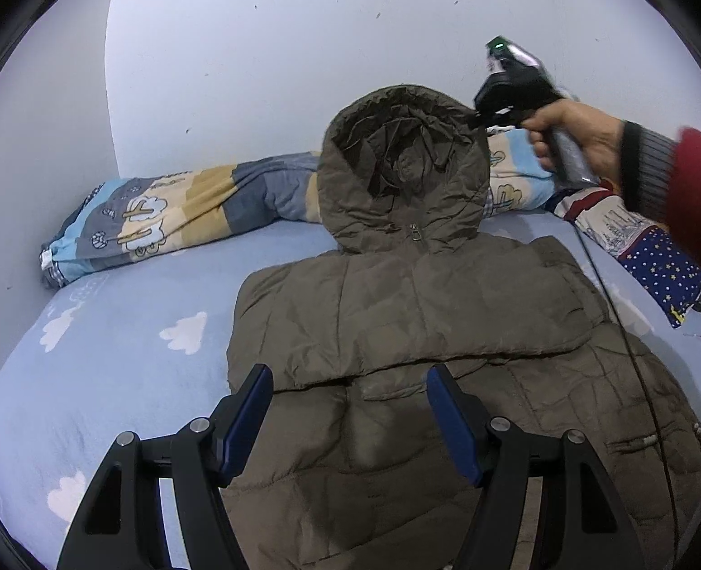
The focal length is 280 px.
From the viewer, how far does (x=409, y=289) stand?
0.860 feet

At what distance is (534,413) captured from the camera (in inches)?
7.21

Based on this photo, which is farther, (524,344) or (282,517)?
(524,344)

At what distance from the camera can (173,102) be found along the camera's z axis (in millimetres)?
711

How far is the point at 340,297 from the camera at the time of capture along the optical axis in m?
0.27

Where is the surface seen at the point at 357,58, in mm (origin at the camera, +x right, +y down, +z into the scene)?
(25, -810, 751)

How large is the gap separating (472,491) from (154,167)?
125.9 centimetres

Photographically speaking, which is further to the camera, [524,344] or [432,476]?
[524,344]

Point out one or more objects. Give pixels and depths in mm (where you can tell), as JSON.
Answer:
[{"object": "blue bed sheet", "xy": [126, 345], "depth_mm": 302}, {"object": "rolled patterned blanket", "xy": [185, 213], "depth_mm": 508}, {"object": "olive-brown padded jacket", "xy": [425, 336], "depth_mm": 209}, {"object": "thin black cable", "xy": [631, 355]}, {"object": "starry quilt", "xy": [659, 268]}]

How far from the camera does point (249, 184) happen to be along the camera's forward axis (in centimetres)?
53.4

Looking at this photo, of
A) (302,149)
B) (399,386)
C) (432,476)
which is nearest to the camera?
(432,476)

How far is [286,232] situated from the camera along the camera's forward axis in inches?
22.52

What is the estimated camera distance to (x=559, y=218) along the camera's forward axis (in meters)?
0.66

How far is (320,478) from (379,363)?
97 mm

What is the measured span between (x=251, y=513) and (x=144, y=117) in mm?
1227

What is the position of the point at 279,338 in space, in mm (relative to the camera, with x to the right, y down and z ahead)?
(-61, 46, 232)

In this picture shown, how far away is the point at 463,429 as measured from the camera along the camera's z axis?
66 millimetres

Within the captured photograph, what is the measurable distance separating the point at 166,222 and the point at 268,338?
18.11 inches
